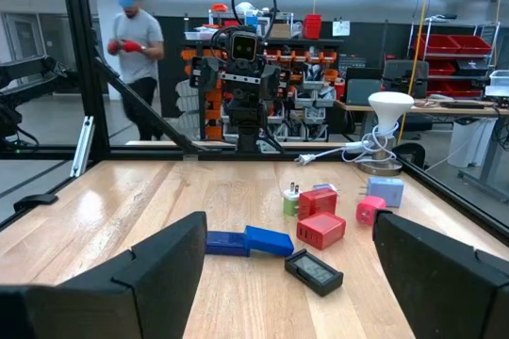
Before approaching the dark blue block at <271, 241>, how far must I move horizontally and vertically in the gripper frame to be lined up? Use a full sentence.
The in-plane displacement from the gripper axis to the dark blue block at <271, 241> amounts to 0.5cm right and 16.1cm down.
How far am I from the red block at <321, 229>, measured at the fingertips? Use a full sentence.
The red block at <321, 229> lies roughly 31.4cm from the fingertips.
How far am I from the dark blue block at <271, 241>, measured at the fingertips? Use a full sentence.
The dark blue block at <271, 241> lies roughly 28.3cm from the fingertips.
